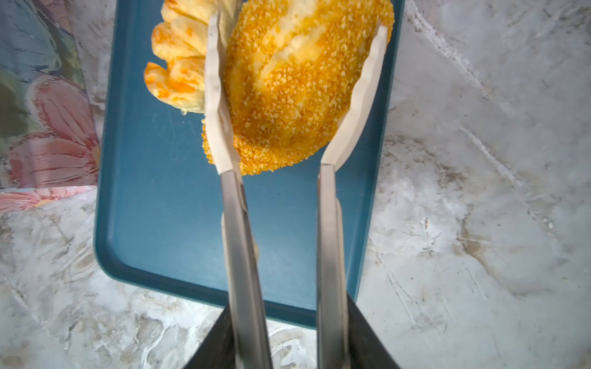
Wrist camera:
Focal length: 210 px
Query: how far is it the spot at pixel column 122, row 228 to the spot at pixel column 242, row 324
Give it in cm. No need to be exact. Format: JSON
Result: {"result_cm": 23}
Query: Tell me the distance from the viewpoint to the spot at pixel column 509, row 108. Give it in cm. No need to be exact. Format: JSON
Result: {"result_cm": 18}
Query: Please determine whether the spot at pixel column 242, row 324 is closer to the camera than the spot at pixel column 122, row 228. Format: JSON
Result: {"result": true}
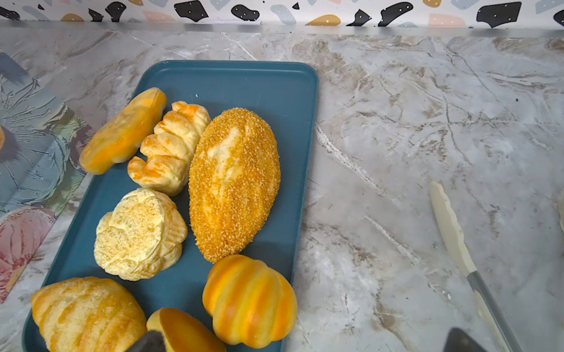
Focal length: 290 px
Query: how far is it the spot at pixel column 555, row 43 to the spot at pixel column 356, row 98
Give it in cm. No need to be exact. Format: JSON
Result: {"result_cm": 29}
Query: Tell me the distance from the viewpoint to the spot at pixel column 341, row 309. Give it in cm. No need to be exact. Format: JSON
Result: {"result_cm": 28}
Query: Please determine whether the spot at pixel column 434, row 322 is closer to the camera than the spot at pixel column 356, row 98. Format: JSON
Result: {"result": true}
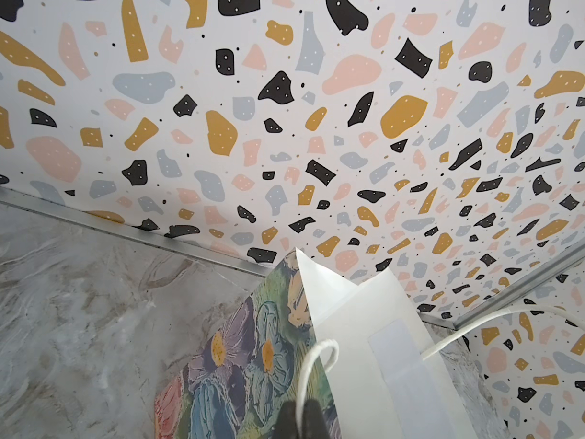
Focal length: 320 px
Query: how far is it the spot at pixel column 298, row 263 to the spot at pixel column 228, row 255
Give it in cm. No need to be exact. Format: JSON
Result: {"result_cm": 36}
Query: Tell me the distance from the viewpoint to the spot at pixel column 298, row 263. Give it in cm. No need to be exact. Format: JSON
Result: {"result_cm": 24}
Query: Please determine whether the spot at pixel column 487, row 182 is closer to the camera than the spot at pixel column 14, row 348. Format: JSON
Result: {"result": false}
